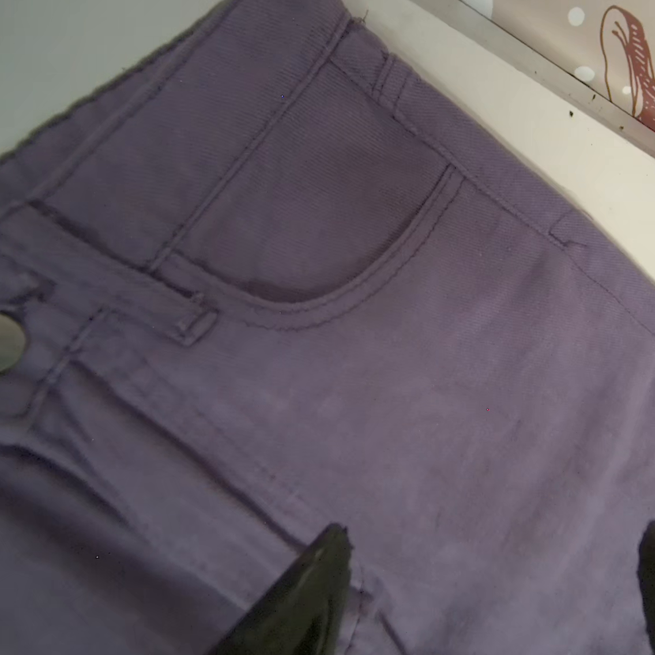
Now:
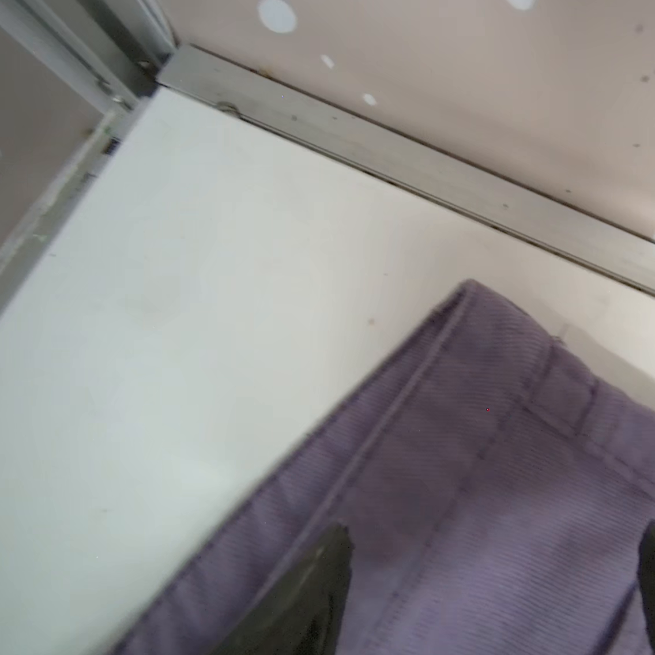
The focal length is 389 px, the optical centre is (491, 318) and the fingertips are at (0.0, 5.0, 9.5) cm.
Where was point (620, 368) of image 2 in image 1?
[419, 72]
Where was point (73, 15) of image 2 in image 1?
out of view
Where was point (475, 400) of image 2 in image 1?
[282, 38]
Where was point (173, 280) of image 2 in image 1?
out of view
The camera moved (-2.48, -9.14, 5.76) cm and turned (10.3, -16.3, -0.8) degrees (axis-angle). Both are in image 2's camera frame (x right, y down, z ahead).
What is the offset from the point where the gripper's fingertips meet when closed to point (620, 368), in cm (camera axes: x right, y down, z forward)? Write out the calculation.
Same point in image 1: (419, 72)
Lens distortion: small, but non-square pixels can throw off triangulation
Depth by eye ≈ 14.5 cm
Right of the camera ≈ 4.8 cm
Down from the camera ≈ 1.7 cm
Offset = (right, down, depth) - fingertips = (4.8, 1.7, 14.5) - (0.0, 5.0, 9.5) = (4.8, -3.3, 5.0) cm
Between the fingers? no
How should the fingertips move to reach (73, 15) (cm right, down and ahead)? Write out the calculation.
Same point in image 1: out of view, so can't triangulate
Depth by eye ≈ 14.9 cm
Right of the camera ≈ -16.1 cm
Down from the camera ≈ -10.9 cm
Offset = (right, down, depth) - fingertips = (-16.1, -10.9, 14.9) - (0.0, 5.0, 9.5) = (-16.1, -15.9, 5.4) cm
Between the fingers? no
